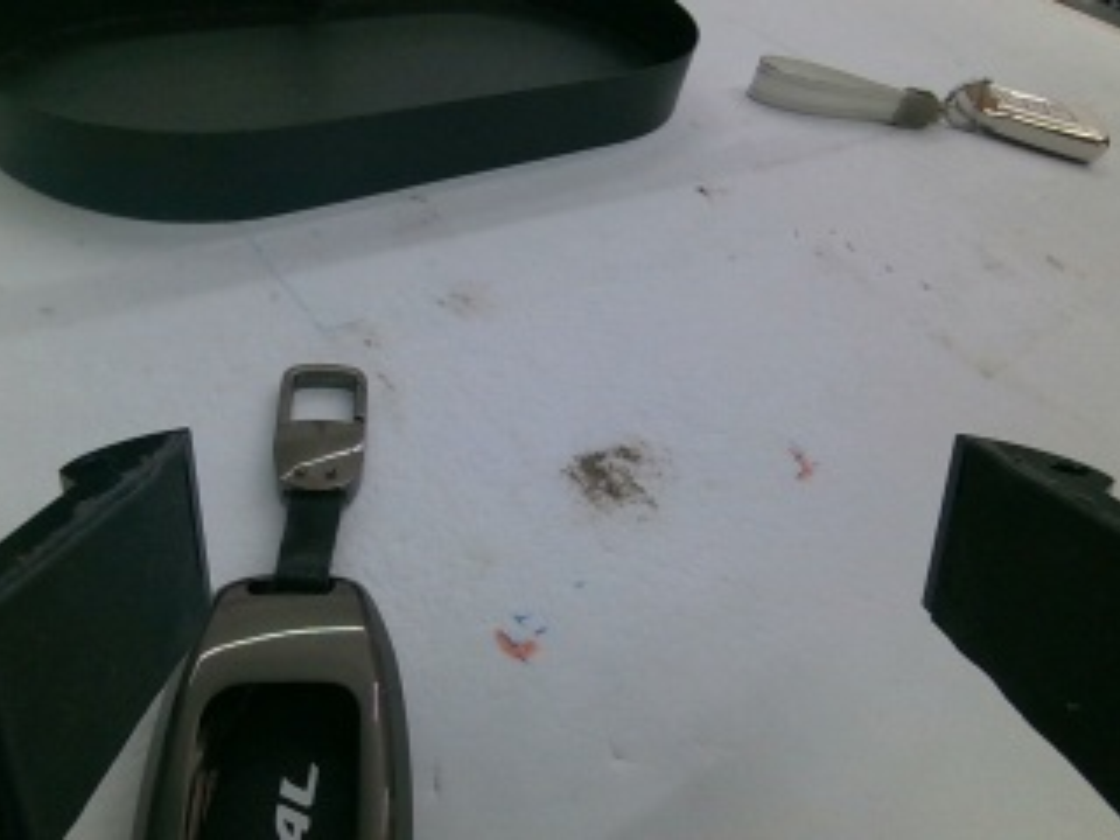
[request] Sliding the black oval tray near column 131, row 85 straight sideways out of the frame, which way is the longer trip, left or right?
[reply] right
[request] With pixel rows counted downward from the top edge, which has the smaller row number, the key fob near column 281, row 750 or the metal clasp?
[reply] the metal clasp
